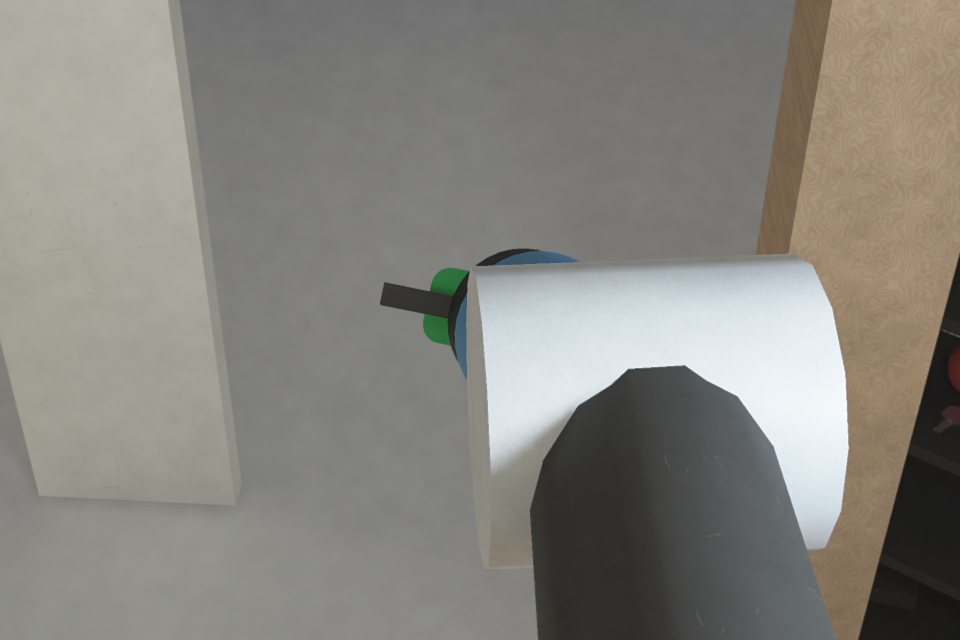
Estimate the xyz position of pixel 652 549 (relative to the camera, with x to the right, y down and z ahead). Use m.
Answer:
(0.038, 0.051, 0.316)

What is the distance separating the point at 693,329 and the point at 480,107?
8.218 ft

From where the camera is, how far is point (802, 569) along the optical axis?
0.328m

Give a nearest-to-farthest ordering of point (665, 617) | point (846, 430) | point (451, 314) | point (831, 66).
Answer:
point (665, 617)
point (846, 430)
point (451, 314)
point (831, 66)

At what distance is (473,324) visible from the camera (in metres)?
0.418

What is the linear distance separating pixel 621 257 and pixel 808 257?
1368 millimetres

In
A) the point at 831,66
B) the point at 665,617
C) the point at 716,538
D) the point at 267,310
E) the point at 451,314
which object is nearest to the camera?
the point at 665,617

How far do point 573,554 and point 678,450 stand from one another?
3.8cm

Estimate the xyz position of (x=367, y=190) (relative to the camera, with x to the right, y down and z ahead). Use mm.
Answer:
(-206, -237, 2603)

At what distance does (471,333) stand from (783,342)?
0.096 meters

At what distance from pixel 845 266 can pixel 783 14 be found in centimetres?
225.9

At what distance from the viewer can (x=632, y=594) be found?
0.308m

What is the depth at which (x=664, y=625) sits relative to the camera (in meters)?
0.296

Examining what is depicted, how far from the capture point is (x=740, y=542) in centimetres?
31.9

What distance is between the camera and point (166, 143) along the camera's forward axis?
5.269 ft

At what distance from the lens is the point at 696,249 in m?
2.463

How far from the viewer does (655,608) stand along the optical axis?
0.301 meters

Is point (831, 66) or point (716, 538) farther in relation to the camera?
point (831, 66)

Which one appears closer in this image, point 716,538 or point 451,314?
point 716,538

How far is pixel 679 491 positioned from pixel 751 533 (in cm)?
1.9

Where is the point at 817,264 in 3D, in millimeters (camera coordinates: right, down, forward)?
(256, -42, 1078)

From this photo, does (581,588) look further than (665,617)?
Yes

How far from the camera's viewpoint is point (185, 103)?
5.216 ft
